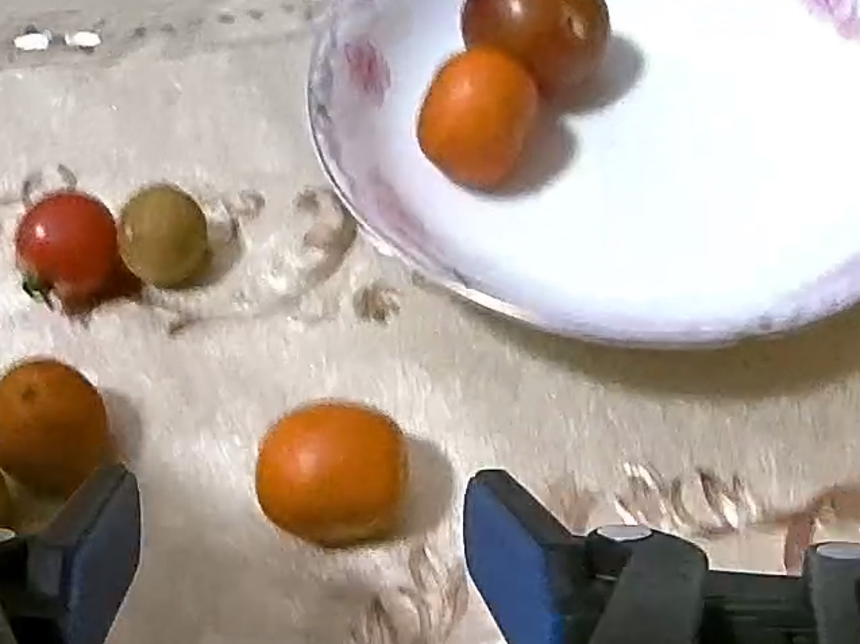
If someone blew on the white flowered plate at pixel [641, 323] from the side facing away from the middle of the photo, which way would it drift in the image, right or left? left
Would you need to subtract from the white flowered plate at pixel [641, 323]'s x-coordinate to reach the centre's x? yes
